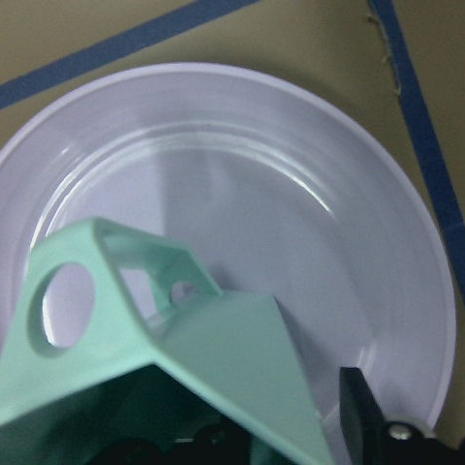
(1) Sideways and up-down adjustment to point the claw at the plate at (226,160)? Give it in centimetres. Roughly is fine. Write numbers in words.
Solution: Left by three centimetres, up by eight centimetres
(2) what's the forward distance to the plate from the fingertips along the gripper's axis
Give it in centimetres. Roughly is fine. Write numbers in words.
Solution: Four centimetres
